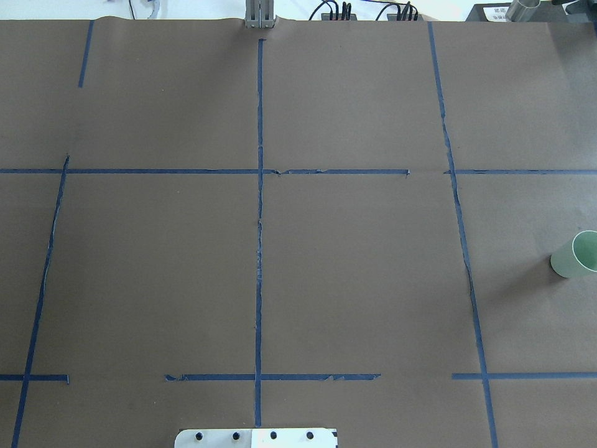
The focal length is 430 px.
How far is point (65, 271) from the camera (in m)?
0.821
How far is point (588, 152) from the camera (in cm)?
91.9
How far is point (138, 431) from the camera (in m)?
0.725
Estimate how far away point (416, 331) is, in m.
0.788
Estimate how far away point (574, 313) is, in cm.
80.1
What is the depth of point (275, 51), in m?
1.007
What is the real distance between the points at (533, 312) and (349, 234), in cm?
36.3
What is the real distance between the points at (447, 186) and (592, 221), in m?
0.287
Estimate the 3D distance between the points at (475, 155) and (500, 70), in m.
0.239
